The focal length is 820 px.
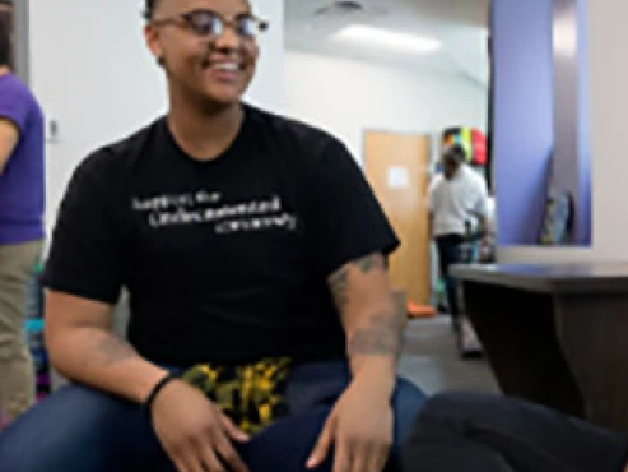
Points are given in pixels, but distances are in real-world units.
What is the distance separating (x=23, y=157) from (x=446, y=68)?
23.6ft

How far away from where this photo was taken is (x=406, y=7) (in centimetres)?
696

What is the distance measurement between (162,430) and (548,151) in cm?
421

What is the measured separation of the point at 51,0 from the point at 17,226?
194 cm

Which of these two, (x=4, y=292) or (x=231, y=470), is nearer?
(x=231, y=470)

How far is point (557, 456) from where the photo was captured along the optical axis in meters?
0.73

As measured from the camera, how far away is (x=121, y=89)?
4576 mm

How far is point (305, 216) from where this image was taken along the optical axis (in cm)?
127

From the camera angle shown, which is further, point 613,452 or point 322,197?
point 322,197

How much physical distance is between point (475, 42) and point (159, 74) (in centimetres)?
407

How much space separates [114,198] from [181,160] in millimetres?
115

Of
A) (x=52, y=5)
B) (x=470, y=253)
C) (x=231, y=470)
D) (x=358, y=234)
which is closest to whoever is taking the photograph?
(x=231, y=470)

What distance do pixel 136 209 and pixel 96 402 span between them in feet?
0.98

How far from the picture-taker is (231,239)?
125 centimetres

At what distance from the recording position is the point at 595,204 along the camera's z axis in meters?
2.61

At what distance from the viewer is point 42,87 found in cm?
436

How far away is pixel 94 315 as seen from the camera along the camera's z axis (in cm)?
126

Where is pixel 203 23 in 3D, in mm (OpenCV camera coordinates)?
(-161, -321, 1337)

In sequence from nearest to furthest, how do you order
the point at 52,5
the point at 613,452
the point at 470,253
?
1. the point at 613,452
2. the point at 52,5
3. the point at 470,253

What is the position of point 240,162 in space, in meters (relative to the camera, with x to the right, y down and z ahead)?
(-0.11, -0.11, 1.31)

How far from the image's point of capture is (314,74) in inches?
339

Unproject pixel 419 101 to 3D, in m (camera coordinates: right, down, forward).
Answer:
(1.21, -1.50, 9.31)

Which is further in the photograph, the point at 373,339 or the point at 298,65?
the point at 298,65
